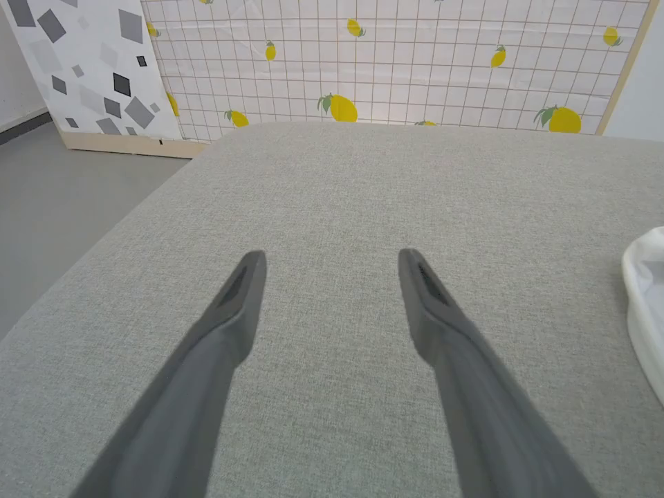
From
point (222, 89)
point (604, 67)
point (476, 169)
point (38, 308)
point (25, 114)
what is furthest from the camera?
point (25, 114)

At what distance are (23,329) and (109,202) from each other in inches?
37.51

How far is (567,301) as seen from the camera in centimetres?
22.2

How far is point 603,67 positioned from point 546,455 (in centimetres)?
105.1

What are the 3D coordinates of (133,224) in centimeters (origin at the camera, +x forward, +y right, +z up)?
(32.5, -19.8, 2.5)

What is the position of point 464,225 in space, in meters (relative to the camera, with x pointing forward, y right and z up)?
(0.277, 0.108, 0.019)

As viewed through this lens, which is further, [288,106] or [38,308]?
[288,106]

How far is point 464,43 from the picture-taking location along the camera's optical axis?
2.623ft

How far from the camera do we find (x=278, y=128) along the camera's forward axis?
0.49 meters

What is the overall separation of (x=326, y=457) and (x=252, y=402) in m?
0.05

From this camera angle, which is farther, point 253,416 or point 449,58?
point 449,58

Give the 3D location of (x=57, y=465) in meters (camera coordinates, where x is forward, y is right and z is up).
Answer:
(0.172, -0.148, -0.117)

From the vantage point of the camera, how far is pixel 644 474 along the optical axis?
16.0 centimetres

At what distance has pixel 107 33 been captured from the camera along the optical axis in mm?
938

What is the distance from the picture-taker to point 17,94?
1390mm

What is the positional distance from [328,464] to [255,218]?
201mm

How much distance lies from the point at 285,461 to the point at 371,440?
4.5 cm

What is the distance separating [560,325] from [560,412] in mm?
54

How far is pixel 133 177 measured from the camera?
1134 millimetres

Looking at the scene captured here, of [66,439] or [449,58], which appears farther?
[449,58]

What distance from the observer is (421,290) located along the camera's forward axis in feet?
0.29

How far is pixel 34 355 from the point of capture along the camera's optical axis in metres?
0.22

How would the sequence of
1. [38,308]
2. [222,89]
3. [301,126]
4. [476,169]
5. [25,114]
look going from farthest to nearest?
[25,114] → [222,89] → [301,126] → [476,169] → [38,308]
